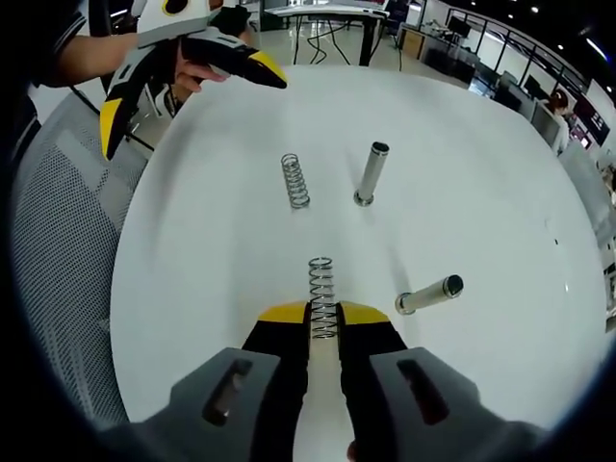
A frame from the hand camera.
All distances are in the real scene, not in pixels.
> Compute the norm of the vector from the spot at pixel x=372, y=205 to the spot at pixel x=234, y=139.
17.9 cm.
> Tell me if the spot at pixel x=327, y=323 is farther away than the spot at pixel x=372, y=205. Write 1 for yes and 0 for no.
0
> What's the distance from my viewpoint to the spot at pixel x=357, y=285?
13.7 cm.
